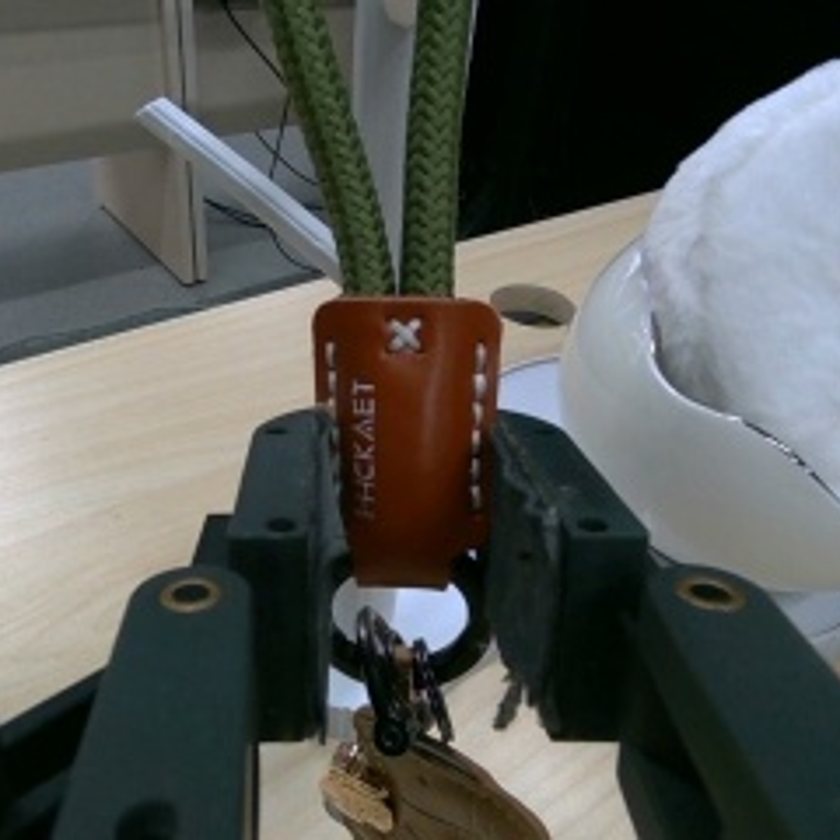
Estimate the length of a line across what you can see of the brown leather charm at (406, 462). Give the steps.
Physical size ≈ 3.8 cm
Edge pixels: (406, 299), (406, 586)
Size in the image = 586 - 299 = 287 px
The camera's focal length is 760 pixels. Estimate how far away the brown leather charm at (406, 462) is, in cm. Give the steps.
Distance = focal length · physical size / size in the image = 760 · 3.8 / 287 = 10.1 cm
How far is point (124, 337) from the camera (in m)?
0.389
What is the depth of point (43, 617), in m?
0.248
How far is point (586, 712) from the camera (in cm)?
7.9
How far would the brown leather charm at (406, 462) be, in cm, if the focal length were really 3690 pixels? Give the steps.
Distance = focal length · physical size / size in the image = 3690 · 3.8 / 287 = 48.9 cm
